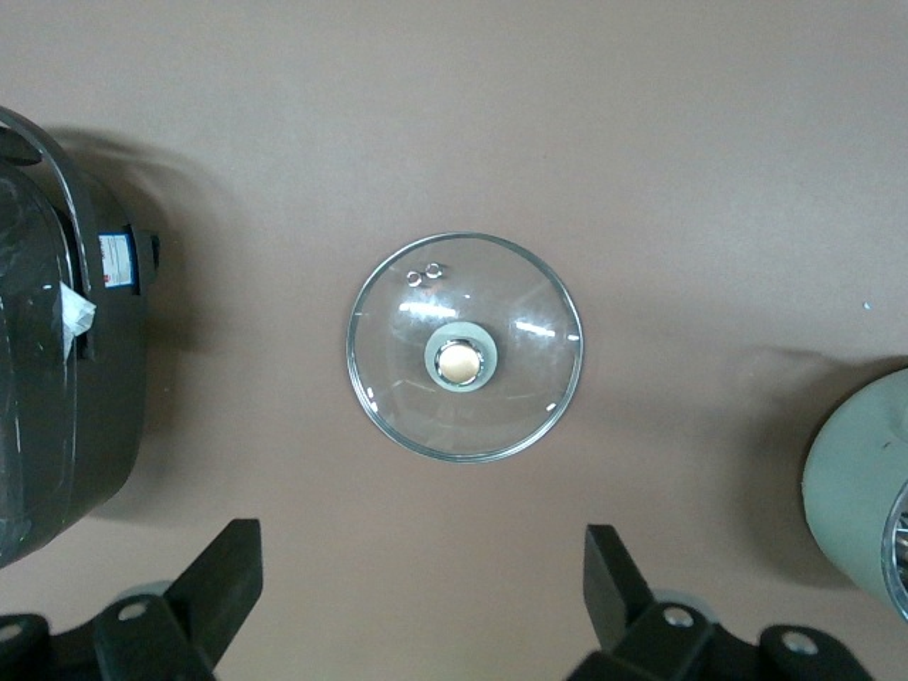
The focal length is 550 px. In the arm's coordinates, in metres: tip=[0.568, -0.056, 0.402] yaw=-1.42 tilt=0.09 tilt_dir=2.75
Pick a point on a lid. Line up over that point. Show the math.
Lid: at (464, 336)
Where the gripper would land: (464, 353)
Gap right in the image ≈ 0.000 m
Gap up in the image ≈ 0.013 m
Image right, in the arm's axes = (cos(yaw), sin(yaw)) = (cos(-1.42), sin(-1.42)) = (0.150, -0.989)
Image up, in the arm's axes = (-sin(yaw), cos(yaw)) = (0.989, 0.150)
Move = gap right × image right + gap up × image up = 0.000 × (0.150, -0.989) + 0.013 × (0.989, 0.150) = (0.013, 0.002) m
Goal = tip + move = (0.568, -0.056) + (0.013, 0.002) = (0.581, -0.054) m
Distance to move = √(0.013² + 0.002²) = 0.013 m
Already lined up (within 0.02 m)? 0.013 < 0.02, so yes
